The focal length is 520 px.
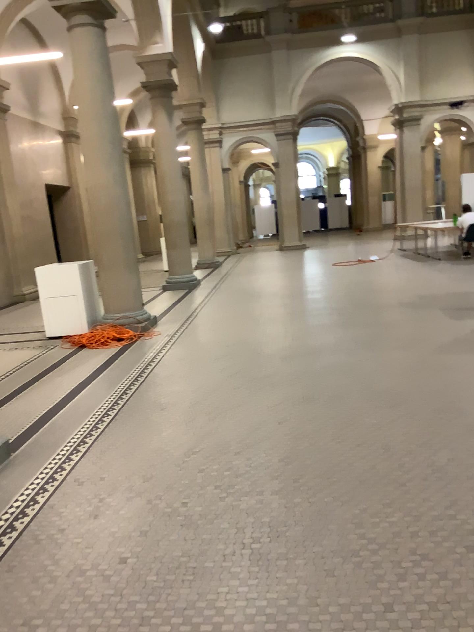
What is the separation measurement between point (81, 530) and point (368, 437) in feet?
5.83

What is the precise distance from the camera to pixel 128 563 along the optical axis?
2.31 m

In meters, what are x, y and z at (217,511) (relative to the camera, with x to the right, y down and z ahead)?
(-0.09, 1.02, 2.64)

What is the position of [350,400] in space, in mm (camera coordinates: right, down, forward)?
(863, 684, 3945)

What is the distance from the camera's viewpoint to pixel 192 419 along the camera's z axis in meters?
3.83

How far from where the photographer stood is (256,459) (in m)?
3.14

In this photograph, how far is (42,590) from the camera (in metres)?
2.19

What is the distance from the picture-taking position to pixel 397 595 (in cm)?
198

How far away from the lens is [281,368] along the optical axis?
4.85 meters

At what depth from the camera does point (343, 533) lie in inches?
93.4

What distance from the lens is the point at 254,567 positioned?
2201mm

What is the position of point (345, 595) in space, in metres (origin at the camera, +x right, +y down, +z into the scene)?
(0.42, 1.09, 2.00)

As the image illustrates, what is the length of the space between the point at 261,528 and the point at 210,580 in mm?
395

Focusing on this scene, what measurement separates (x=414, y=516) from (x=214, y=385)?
7.70ft

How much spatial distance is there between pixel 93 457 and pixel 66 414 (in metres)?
0.89

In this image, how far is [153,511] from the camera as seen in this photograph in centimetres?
269

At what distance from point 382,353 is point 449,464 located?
85.4 inches
